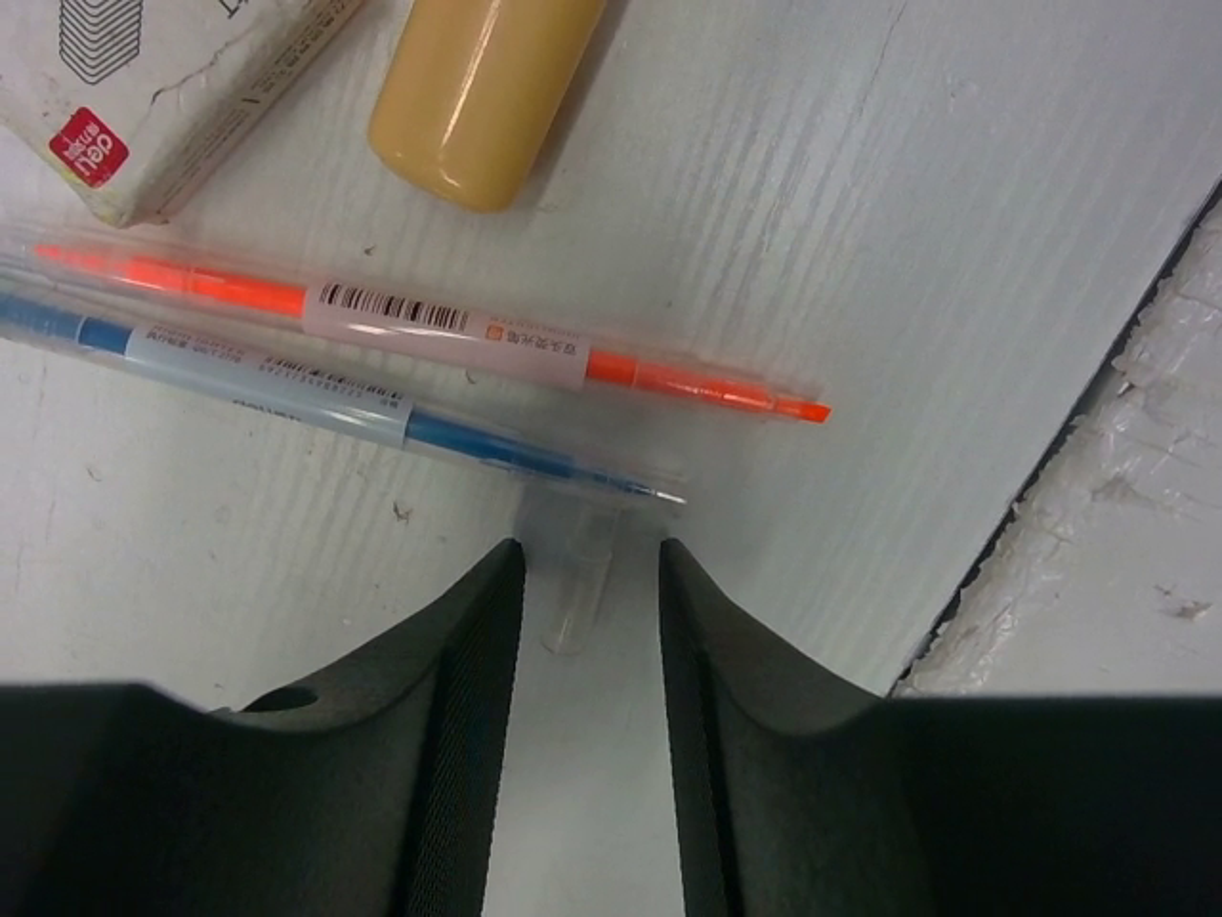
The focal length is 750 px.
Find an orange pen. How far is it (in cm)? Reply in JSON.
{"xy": [350, 314], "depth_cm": 12.4}
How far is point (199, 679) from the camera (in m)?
0.16
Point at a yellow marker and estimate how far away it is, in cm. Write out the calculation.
Position in the image: (482, 67)
Opposite edges: (400, 46), (554, 112)
Span in the image = sqrt((554 - 400)^2 + (112 - 46)^2) = 168 px
Real span: about 2.3 cm
Depth = focal length * real span / span in the image = 750 * 2.3 / 168 = 10.3 cm
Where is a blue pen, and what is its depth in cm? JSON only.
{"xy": [218, 367], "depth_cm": 12.8}
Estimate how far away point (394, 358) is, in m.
0.13
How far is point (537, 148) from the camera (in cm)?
11.2
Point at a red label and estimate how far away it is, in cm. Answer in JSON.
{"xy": [86, 144], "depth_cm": 10.5}
